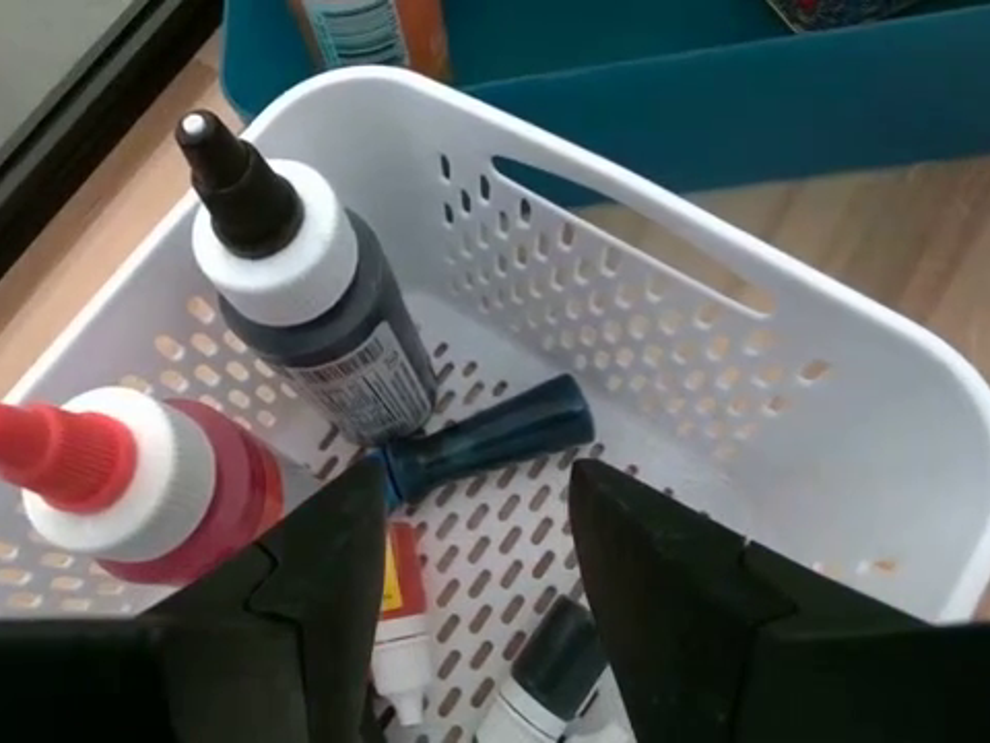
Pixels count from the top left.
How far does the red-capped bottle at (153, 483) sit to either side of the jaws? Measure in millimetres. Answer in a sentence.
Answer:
To be in line with the red-capped bottle at (153, 483), the fingertips should slide 52 millimetres to the left.
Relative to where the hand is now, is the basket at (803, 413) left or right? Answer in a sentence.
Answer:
To center on the basket at (803, 413), the arm must translate right.
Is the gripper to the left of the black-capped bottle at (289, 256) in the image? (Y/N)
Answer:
N.
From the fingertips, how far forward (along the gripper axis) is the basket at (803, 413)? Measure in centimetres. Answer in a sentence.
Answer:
The gripper's remaining advance to be level with the basket at (803, 413) is 3.1 centimetres.
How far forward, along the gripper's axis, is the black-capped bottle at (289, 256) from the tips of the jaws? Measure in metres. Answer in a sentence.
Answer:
In the pointing direction, the distance still to close between the jaws and the black-capped bottle at (289, 256) is 0.018 metres.
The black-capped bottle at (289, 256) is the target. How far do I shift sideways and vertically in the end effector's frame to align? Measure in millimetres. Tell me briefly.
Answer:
Move 33 millimetres to the left and 36 millimetres up.
